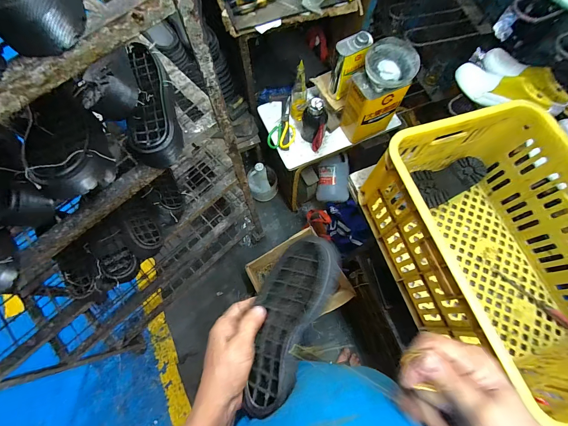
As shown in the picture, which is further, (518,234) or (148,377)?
(148,377)

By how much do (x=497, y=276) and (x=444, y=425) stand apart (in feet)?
1.734

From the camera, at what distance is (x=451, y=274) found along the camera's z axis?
0.447 m

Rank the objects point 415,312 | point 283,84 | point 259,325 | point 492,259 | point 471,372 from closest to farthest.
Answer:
point 471,372
point 259,325
point 415,312
point 492,259
point 283,84

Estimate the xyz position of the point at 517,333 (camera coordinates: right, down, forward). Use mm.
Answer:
(508, 261, 607)

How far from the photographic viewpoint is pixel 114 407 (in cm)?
119.1

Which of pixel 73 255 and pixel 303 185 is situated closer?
pixel 73 255

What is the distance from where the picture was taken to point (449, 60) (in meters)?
1.160

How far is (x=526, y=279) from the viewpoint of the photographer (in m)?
0.654

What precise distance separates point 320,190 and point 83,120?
955 millimetres

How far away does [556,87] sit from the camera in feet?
2.598

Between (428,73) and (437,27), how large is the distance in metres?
0.177

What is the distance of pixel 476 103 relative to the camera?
82.1 cm

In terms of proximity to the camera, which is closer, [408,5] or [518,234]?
[518,234]

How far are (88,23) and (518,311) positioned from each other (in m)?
0.895

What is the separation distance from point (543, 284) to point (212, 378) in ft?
2.454

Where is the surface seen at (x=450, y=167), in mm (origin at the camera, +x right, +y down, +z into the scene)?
(439, -121, 737)

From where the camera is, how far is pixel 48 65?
272 millimetres

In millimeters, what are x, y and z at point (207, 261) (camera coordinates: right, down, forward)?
(-319, 203, 1160)

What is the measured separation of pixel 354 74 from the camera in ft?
2.922

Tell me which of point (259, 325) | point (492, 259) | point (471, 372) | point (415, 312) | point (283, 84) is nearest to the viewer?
point (471, 372)

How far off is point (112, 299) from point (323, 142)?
0.876 meters

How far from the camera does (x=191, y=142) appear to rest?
0.509 meters
